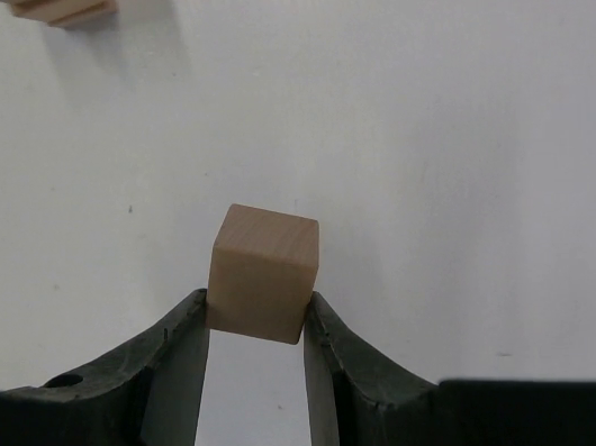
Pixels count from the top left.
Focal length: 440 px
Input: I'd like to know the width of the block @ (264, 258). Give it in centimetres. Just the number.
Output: 2.9
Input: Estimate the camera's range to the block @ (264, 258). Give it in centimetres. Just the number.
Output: 12.2
